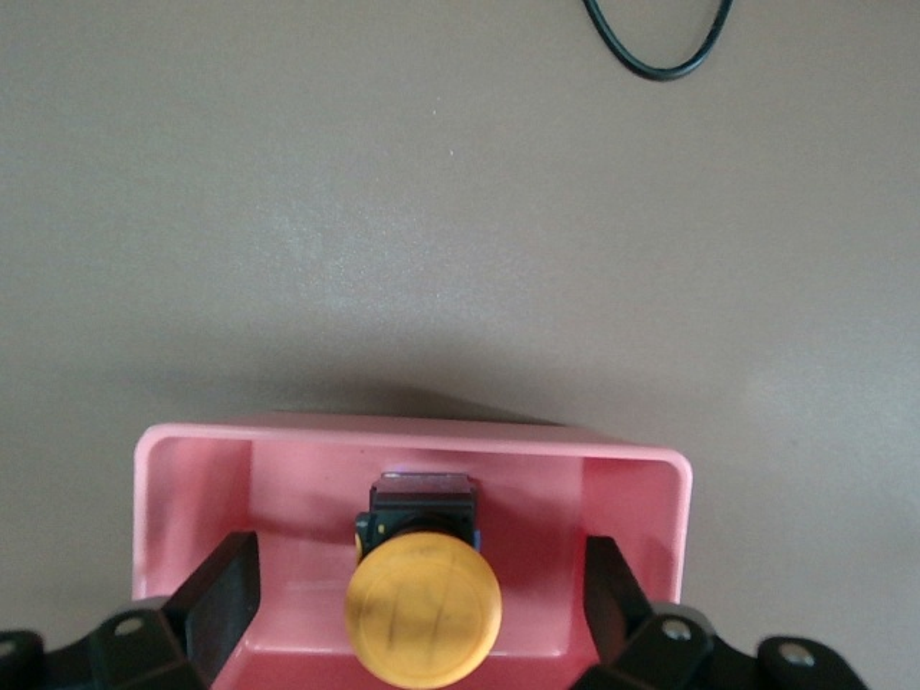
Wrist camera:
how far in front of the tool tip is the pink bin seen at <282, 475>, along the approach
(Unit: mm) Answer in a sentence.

Measured along the approach axis, the fingertips are short of the pink bin seen at <282, 475> by 46 mm.

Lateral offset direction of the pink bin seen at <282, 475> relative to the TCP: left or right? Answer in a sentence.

With the gripper as reference, the pink bin seen at <282, 475> sits to the left.

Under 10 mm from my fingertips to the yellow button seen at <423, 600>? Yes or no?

no

